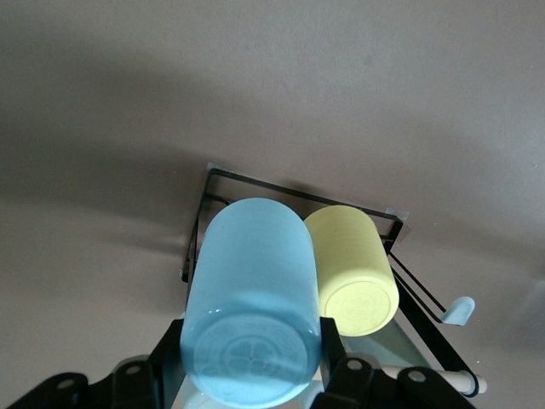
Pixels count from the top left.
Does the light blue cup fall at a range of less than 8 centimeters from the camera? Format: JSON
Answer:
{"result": false}
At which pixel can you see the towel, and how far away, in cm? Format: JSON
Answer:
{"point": null, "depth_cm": null}
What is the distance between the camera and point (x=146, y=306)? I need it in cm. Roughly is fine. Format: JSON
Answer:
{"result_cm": 38}
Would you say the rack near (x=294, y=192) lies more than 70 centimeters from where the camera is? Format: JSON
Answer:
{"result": false}
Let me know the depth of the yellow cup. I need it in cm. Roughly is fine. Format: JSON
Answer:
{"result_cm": 22}
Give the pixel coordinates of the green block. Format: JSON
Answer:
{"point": null}
